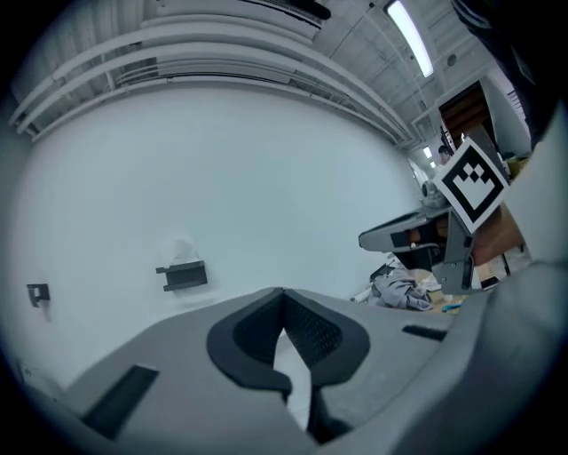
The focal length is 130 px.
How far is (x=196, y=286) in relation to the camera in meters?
0.47

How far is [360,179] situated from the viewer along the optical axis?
1104 millimetres

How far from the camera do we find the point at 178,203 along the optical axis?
0.52m

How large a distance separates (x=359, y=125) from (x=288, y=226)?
82.84 inches

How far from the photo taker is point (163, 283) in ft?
1.38

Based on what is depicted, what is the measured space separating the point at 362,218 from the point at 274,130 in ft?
3.10

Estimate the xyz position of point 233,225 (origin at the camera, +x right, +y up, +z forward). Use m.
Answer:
(-0.217, 0.003, 0.596)

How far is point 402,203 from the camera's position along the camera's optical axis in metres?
1.45

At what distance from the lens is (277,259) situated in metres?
0.63

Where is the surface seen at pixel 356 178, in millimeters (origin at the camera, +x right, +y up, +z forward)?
(678, 430, 1078)

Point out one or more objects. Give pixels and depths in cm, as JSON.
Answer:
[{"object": "dark bracket", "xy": [182, 276], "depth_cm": 44.2}]

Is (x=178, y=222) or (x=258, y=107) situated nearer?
(x=178, y=222)

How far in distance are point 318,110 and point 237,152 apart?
1201 mm

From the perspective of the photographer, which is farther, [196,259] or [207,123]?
[207,123]

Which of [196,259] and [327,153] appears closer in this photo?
[196,259]

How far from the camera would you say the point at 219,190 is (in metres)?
0.61

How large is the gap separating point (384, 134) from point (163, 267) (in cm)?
357.7

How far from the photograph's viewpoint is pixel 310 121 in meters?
1.06
